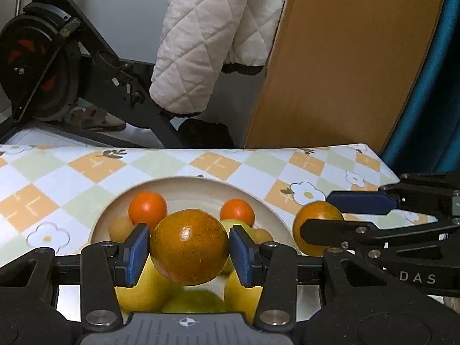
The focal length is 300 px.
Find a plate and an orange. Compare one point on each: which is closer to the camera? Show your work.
Plate: pixel (275, 216), depth ≈ 29.9 cm
Orange: pixel (189, 246), depth ≈ 13.5 cm
Depths: 13.5 < 29.9
Answer: orange
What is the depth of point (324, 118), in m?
0.572
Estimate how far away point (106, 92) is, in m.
1.033
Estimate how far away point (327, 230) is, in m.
0.175
